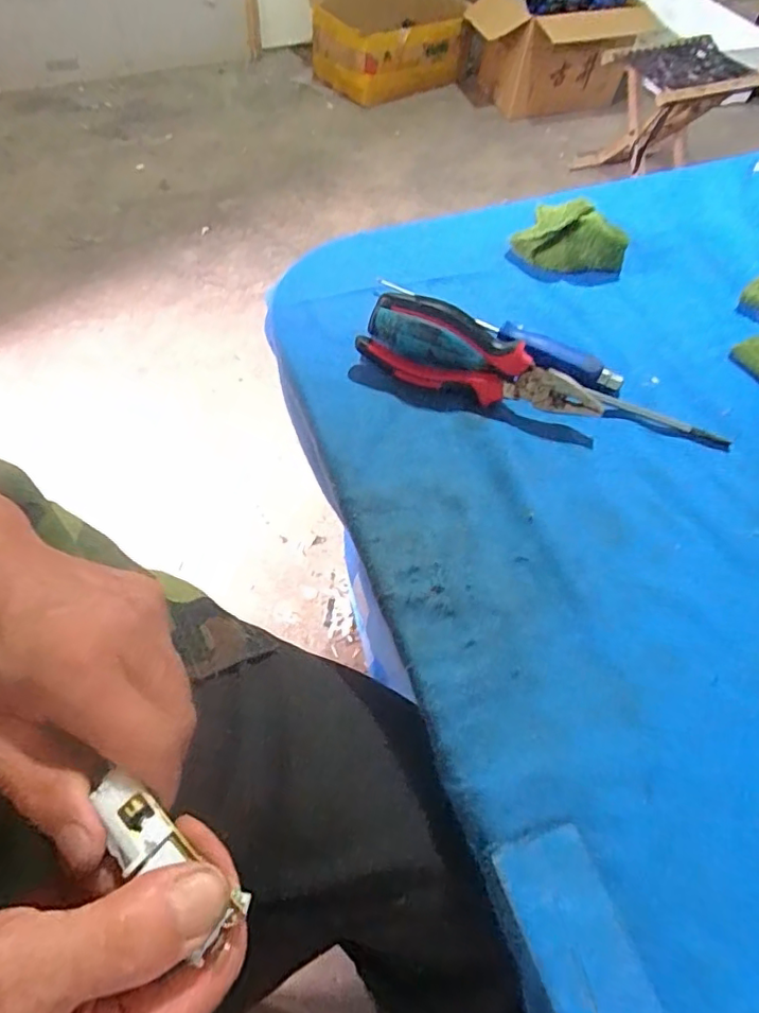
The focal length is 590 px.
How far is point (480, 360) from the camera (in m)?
0.388
